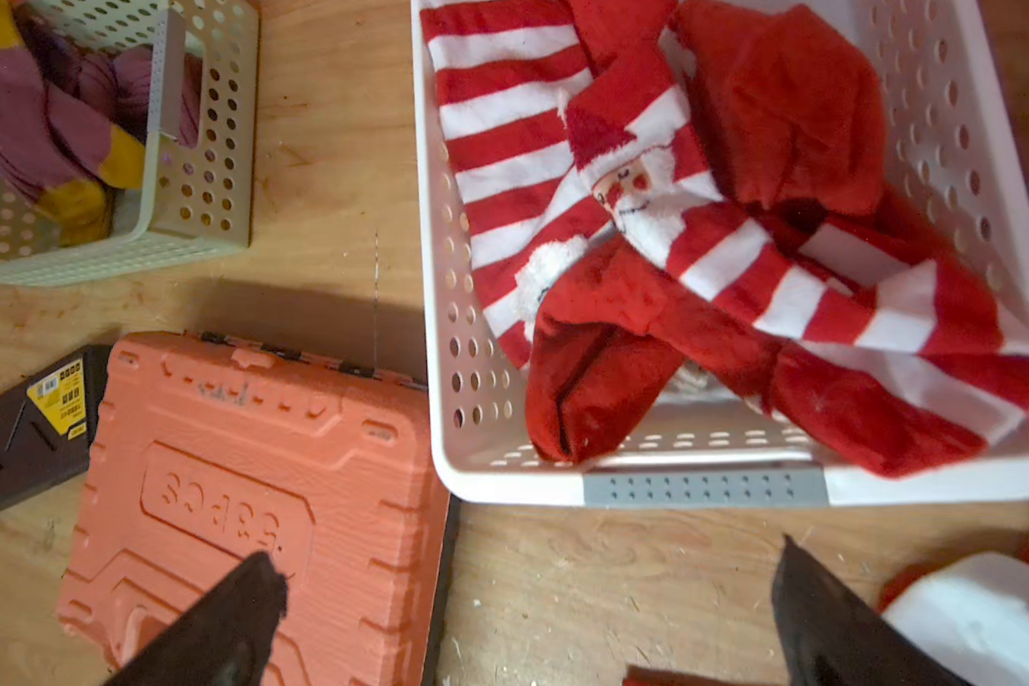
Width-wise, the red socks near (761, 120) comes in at 6cm.
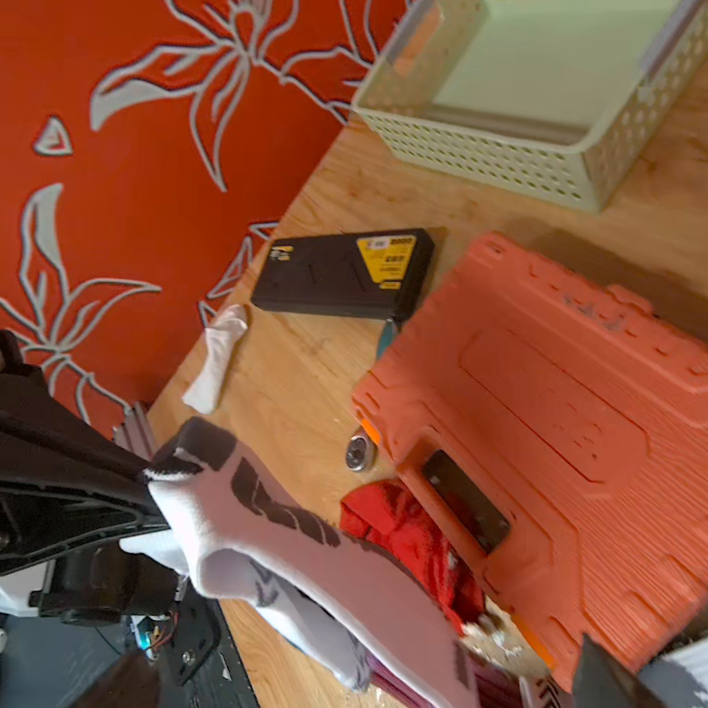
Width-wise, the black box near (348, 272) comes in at 10cm.
